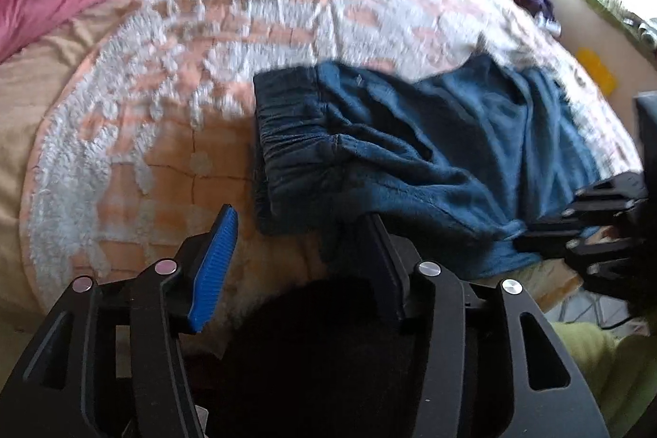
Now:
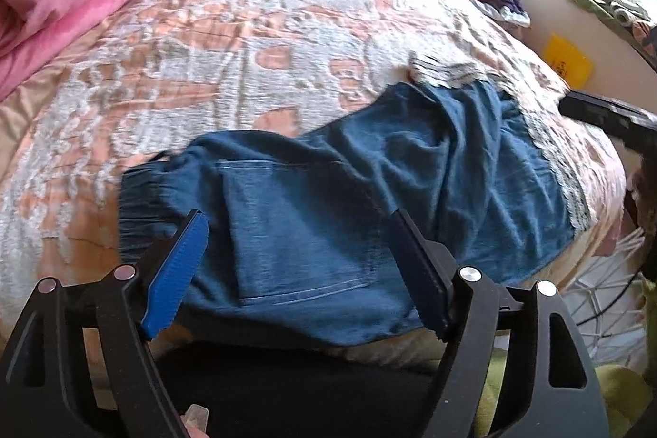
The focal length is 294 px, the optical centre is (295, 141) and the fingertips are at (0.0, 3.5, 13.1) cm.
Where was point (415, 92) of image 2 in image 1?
[495, 64]
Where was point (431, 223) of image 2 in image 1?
[516, 175]
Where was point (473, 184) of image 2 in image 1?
[543, 149]
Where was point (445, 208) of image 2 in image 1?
[526, 163]
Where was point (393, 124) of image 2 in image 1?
[480, 87]
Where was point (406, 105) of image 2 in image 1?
[488, 74]
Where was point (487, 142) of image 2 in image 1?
[550, 118]
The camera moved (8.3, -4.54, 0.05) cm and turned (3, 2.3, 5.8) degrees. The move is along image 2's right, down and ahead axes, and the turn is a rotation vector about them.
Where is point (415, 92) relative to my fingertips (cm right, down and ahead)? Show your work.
Match in image 1: (495, 64)
Lens distortion: too large to triangulate
Depth by eye ≈ 28.4 cm
Right of the camera ≈ 12.5 cm
Down from the camera ≈ -5.1 cm
From the fingertips = (right, down, depth) - fingertips = (12.5, -5.1, 28.4) - (0.0, 3.5, 13.1) = (12.5, -8.6, 15.3) cm
Between the fingers? no
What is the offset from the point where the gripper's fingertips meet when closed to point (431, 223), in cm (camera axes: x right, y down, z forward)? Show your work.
Match in image 1: (516, 175)
Lens distortion: too large to triangulate
Depth by eye ≈ 21.5 cm
Right of the camera ≈ 11.2 cm
Down from the camera ≈ 6.8 cm
From the fingertips = (right, down, depth) - fingertips = (11.2, 6.8, 21.5) - (0.0, 3.5, 13.1) = (11.2, 3.3, 8.4) cm
Between the fingers? no
